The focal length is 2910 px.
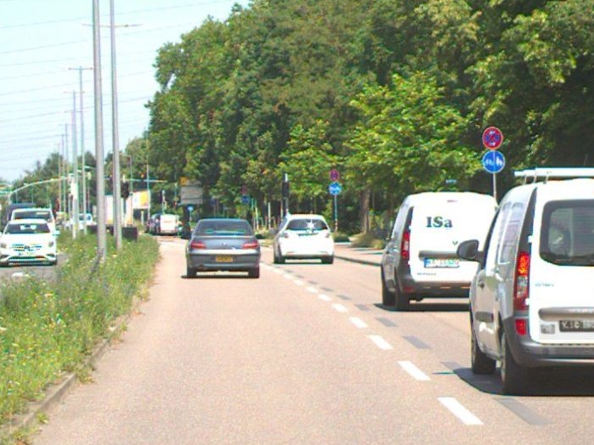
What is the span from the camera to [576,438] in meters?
19.5

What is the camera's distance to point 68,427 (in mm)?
20188

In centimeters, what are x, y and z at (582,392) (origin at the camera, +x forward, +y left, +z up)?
(2458, -242, -143)

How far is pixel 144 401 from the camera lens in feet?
76.7

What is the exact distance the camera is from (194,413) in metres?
21.9

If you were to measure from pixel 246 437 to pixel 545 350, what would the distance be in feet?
14.2

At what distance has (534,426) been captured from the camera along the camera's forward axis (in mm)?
20296

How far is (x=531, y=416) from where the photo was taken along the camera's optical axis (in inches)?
835

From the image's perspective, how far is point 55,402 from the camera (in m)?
21.3

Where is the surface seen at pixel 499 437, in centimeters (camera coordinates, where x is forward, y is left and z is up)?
(1945, -135, -143)

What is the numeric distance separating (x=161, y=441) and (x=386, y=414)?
289 cm

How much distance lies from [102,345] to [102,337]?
1.33m

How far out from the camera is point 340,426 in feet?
66.5

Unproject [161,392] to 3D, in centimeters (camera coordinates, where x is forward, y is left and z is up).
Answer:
(2459, 114, -143)

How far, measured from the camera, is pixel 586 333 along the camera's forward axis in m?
22.8
